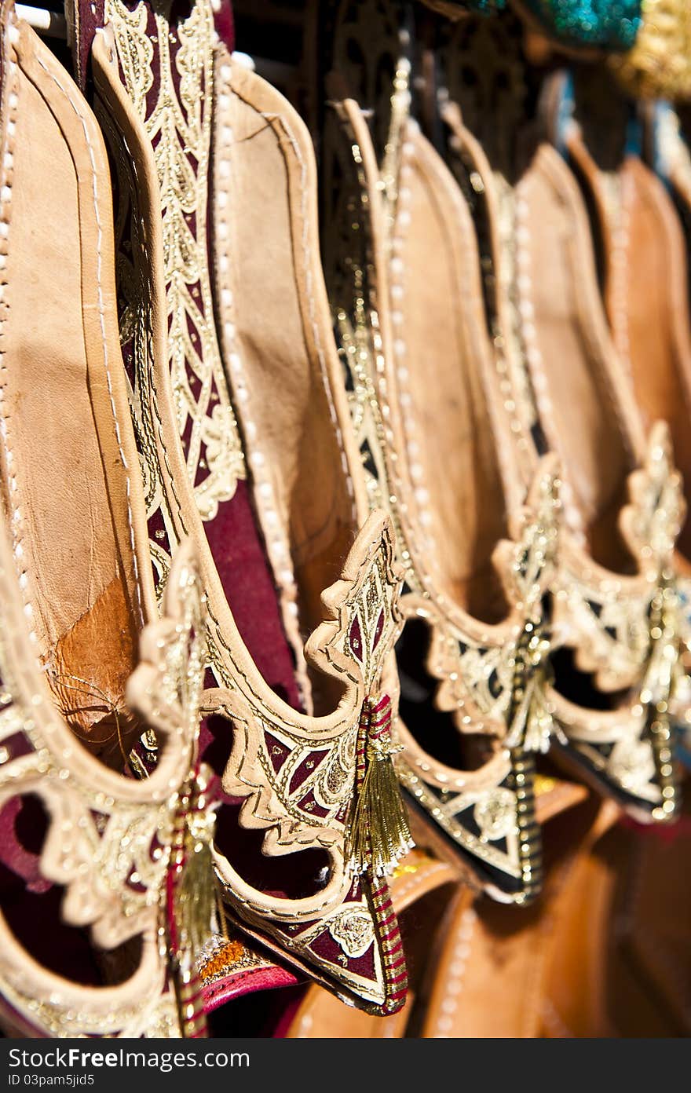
[request] Let me know the depth of the tan leather insole @ (286, 332). Answer in inches. A rough figure will do. Return JSON.
[reply] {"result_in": 15}
